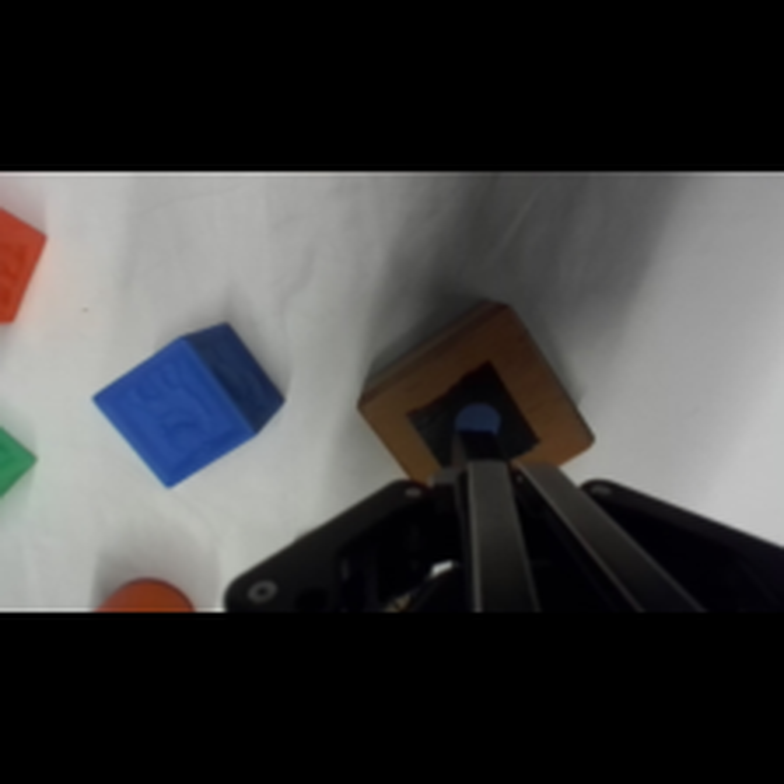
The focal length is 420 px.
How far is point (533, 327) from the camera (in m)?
0.24
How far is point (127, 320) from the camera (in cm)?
23.8
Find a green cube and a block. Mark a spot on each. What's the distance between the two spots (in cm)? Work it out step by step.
Green cube: at (15, 460), depth: about 25.0 cm
Block: at (204, 397), depth: about 19.8 cm
Difference across the image: about 14.0 cm
Depth difference = 25.0 - 19.8 = 5.2 cm
Distance = sqrt(difference across the image^2 + depth difference^2) = sqrt(14.0^2 + 5.2^2) = 14.9 cm
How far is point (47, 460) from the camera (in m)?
0.26
